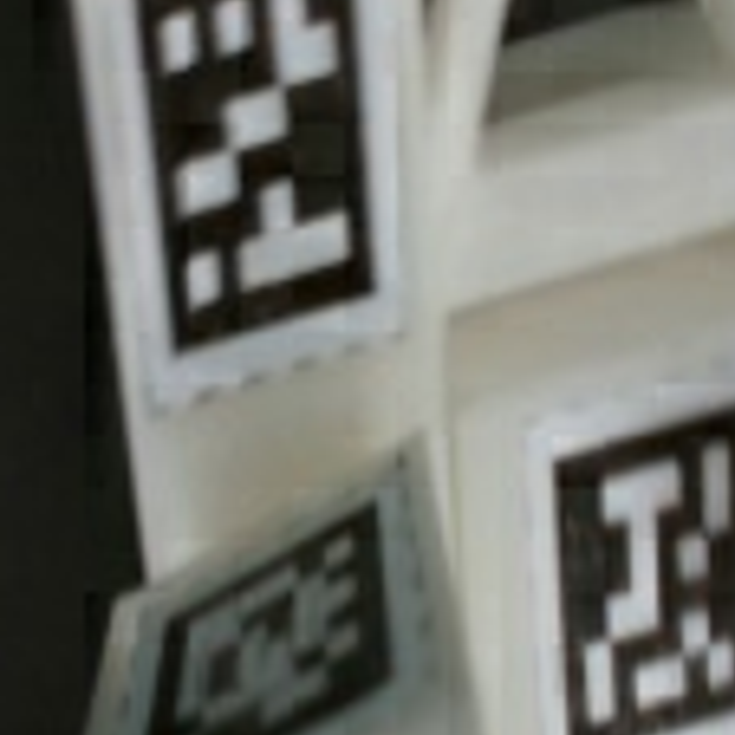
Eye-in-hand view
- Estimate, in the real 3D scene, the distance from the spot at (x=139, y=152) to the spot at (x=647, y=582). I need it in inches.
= 2.2
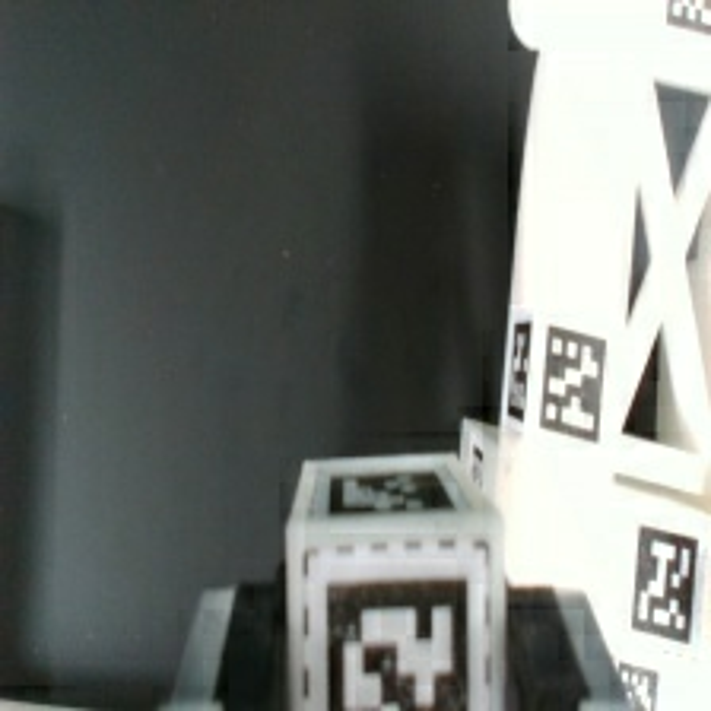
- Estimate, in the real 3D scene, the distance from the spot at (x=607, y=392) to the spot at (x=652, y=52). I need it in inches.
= 2.7
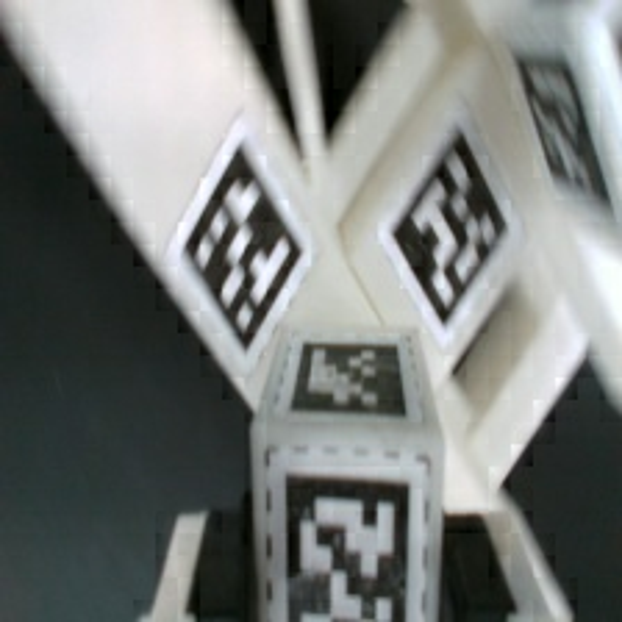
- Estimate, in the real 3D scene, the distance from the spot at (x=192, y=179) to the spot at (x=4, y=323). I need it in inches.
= 6.3
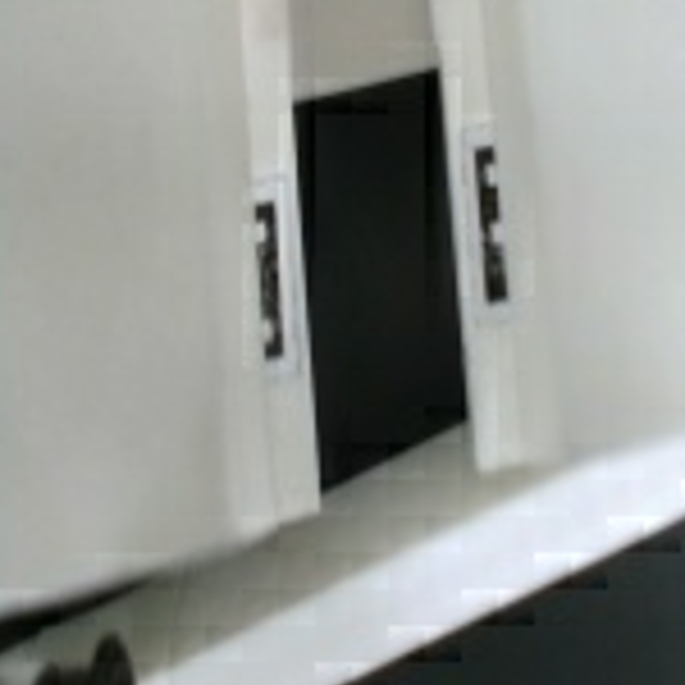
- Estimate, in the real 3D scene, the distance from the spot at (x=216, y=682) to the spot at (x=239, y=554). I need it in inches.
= 1.0
